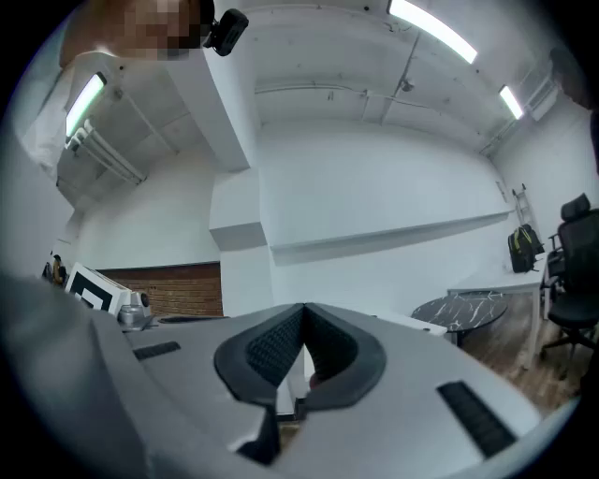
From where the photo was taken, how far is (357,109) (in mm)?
1406

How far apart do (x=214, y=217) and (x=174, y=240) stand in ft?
2.134

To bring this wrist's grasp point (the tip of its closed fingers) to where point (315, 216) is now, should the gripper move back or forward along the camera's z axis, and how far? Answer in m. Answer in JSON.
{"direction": "forward", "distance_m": 1.031}

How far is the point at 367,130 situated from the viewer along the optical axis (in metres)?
1.473

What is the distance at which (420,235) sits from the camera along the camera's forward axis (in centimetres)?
125.5

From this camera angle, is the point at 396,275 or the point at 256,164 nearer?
the point at 396,275

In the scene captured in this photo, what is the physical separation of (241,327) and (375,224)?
124.5 centimetres

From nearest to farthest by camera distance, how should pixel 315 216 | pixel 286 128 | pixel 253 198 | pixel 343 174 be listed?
pixel 253 198 → pixel 315 216 → pixel 343 174 → pixel 286 128

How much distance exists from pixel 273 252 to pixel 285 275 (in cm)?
22.3

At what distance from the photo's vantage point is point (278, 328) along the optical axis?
7.3 centimetres

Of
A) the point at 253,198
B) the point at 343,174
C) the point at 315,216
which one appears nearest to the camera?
the point at 253,198

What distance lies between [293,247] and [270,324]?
1.158 m

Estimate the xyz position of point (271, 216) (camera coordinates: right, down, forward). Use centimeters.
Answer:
(-25.2, -16.4, 113.8)

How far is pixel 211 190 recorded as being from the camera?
1248 mm

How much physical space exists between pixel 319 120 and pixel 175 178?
1954 mm

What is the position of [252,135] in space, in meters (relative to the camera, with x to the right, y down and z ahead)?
(-0.501, -1.010, 1.190)

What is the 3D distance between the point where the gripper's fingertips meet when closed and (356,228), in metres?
1.101

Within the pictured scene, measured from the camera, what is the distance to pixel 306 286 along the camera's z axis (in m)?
1.145

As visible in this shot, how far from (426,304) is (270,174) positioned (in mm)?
1929

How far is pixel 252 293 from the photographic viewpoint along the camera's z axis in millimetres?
954

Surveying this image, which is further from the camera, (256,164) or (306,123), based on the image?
(306,123)

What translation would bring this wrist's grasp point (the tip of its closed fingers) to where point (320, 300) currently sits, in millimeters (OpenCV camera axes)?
(157, 483, 1009)

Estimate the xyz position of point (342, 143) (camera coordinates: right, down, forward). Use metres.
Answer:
(0.440, -1.038, 1.385)

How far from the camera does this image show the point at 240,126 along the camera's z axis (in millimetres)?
856

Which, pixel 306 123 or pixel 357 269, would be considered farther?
pixel 306 123

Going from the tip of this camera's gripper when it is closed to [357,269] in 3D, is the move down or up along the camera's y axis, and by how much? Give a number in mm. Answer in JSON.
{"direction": "down", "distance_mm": 239}

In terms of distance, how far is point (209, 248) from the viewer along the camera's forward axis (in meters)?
1.097
